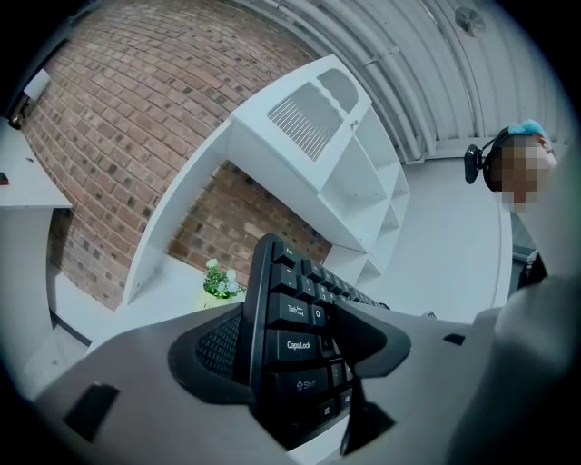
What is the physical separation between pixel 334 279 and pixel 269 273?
6.9 centimetres

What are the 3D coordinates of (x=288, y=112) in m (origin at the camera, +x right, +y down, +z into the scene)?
(-0.007, -0.332, 0.304)

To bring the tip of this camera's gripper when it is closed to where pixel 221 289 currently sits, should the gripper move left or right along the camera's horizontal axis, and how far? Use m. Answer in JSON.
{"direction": "left", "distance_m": 0.215}

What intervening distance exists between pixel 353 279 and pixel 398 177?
77.6 cm

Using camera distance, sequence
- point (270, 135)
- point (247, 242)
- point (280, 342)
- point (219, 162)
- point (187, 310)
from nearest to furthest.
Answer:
point (280, 342), point (270, 135), point (187, 310), point (219, 162), point (247, 242)

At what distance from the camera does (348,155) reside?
55.1 cm

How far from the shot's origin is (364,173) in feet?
1.939

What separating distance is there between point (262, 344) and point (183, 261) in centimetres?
60.8

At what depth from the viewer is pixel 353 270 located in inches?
23.71

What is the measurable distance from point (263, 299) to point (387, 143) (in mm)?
979

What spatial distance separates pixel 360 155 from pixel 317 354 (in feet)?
2.192

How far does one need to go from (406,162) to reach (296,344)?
1829 mm

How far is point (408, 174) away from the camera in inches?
48.59

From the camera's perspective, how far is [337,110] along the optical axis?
37.3cm

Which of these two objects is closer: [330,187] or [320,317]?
[320,317]

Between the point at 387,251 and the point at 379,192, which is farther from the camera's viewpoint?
the point at 387,251

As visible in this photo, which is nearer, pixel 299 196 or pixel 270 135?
pixel 270 135

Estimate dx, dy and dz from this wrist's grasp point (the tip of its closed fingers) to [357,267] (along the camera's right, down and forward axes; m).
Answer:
(0.303, 0.108, 0.486)

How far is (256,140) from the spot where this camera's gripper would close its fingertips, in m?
0.344

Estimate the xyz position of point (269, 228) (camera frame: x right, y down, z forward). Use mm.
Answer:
(-106, -23, 665)

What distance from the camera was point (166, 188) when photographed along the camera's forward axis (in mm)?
421

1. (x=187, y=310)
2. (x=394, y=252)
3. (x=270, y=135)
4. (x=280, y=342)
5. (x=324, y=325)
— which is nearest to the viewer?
(x=280, y=342)

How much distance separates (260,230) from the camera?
64.7cm

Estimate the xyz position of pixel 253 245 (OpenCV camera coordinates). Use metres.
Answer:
(-0.177, 0.060, 0.639)

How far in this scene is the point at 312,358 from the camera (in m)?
0.080

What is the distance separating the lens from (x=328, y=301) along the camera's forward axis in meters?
0.110

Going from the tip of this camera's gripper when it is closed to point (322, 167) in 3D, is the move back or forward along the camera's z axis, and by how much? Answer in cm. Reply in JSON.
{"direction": "forward", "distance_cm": 26.0}
